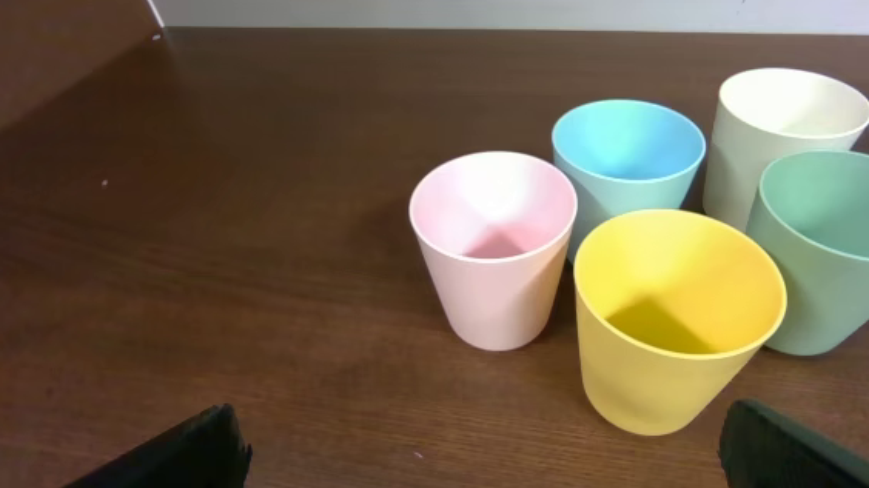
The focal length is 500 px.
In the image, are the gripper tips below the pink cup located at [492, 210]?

yes

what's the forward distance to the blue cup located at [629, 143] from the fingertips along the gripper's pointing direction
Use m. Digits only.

0.221

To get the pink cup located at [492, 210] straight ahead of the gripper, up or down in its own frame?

down

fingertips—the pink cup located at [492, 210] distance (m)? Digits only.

0.183

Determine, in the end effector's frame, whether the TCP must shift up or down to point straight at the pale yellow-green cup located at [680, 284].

down

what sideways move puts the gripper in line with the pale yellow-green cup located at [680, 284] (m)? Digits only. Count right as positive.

0.089

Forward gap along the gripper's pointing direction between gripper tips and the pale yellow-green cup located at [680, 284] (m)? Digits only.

0.131

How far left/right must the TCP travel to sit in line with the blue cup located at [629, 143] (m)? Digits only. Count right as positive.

0.082

